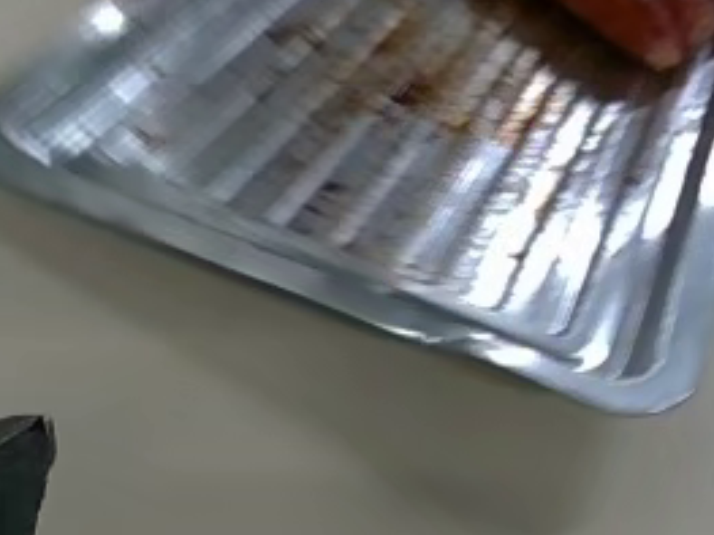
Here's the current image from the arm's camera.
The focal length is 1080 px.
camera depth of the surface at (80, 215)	22.4 cm.
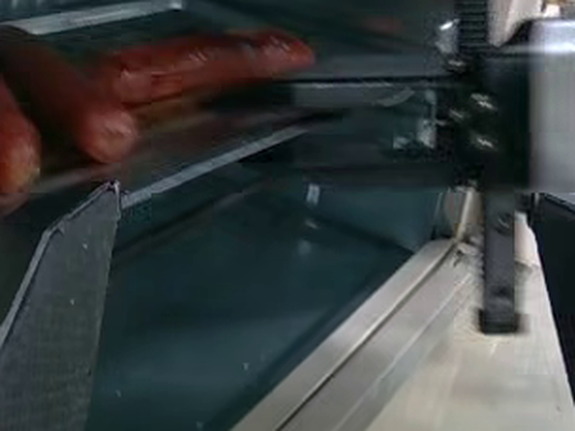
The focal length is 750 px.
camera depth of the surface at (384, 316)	31.7 cm.
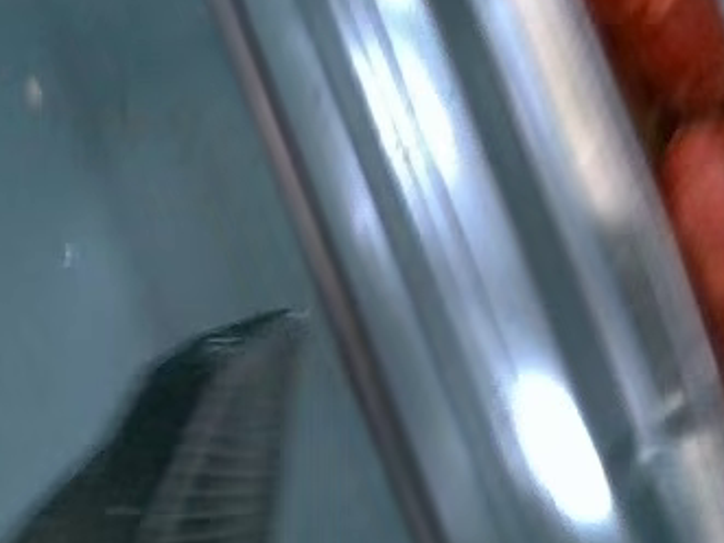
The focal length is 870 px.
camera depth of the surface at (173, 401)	7.5 cm.
